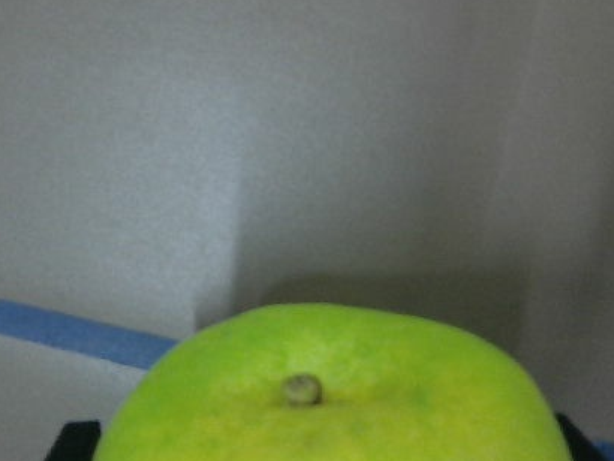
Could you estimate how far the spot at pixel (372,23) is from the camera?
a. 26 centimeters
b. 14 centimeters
b. 14 centimeters
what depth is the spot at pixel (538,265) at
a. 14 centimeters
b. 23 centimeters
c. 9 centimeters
a. 14 centimeters
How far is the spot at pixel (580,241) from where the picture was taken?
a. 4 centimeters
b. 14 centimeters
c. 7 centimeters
b. 14 centimeters
